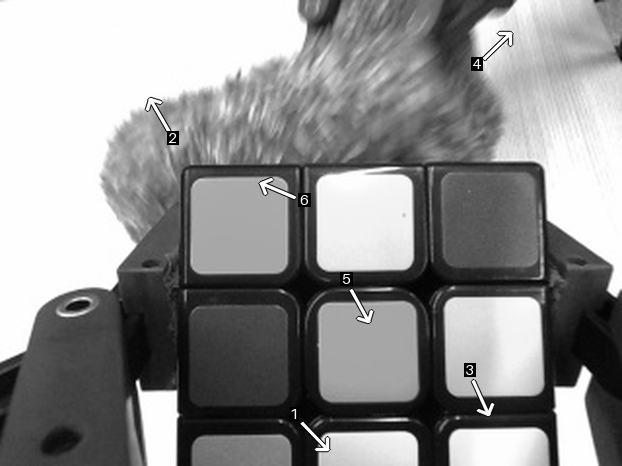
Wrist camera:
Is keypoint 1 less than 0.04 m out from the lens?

No

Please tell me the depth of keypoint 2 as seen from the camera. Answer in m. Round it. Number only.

0.32

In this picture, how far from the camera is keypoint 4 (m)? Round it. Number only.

0.29

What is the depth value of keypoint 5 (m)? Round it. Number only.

0.07

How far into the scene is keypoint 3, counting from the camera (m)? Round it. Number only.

0.07

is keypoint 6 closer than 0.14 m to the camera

Yes

